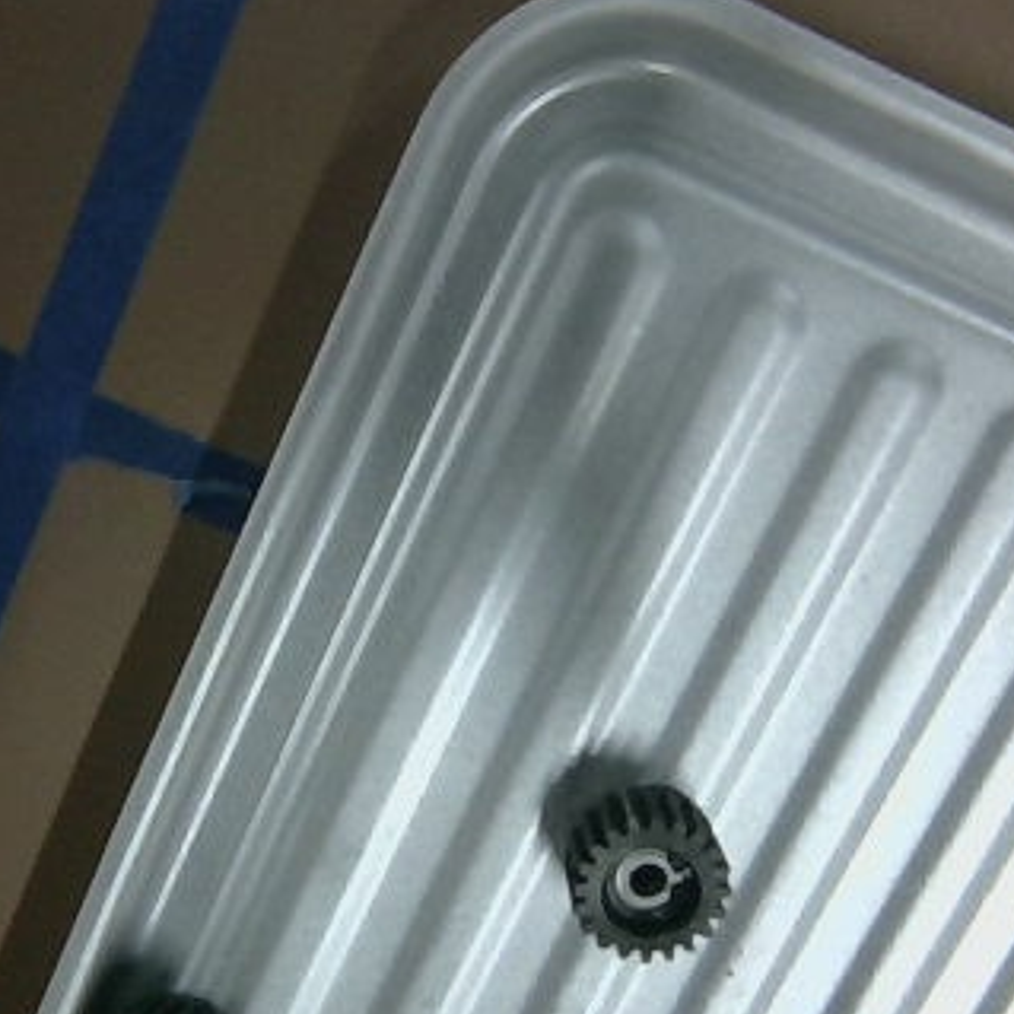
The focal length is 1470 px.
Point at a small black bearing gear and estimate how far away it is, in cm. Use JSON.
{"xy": [650, 872], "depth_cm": 19.8}
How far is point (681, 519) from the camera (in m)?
0.196
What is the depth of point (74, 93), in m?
0.183
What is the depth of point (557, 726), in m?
0.202
